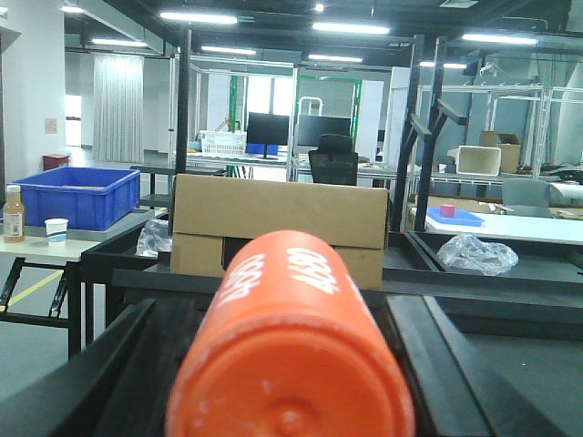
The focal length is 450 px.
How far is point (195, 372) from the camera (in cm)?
7.6
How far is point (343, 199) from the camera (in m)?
0.95
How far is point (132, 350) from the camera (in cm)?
8.7
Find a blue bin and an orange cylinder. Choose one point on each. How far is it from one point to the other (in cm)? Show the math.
Blue bin: at (78, 196), depth ≈ 148.3 cm
Orange cylinder: at (292, 345), depth ≈ 7.7 cm
Offset across the image ≈ 66.2 cm
Depth offset = 148.3 - 7.7 = 140.6 cm
Straight-line distance = √(offset across the image² + depth offset²) = √(66.2² + 140.6²) = 155.4 cm
